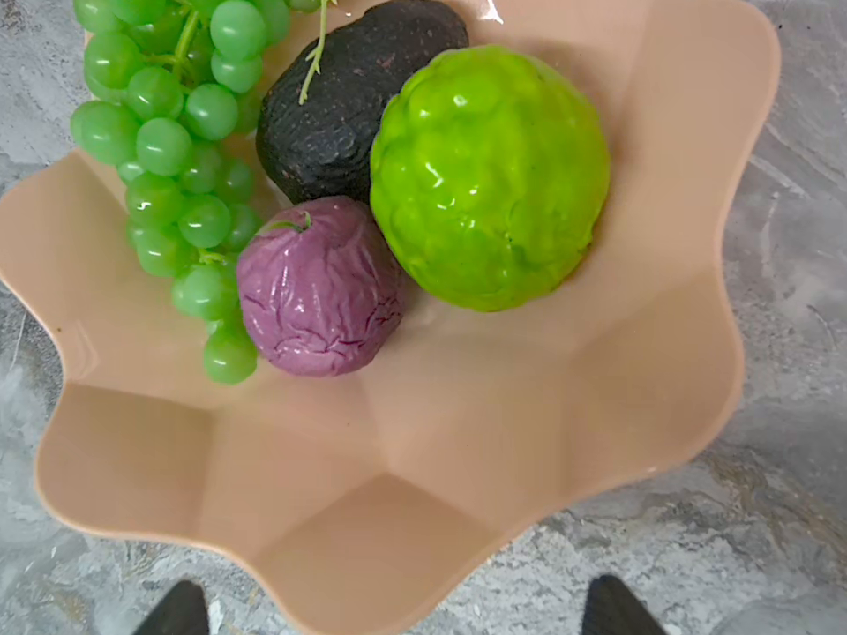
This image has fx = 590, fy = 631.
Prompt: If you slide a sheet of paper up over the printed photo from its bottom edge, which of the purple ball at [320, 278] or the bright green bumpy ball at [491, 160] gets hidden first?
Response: the purple ball

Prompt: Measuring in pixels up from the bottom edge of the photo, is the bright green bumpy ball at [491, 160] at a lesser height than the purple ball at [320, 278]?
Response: no

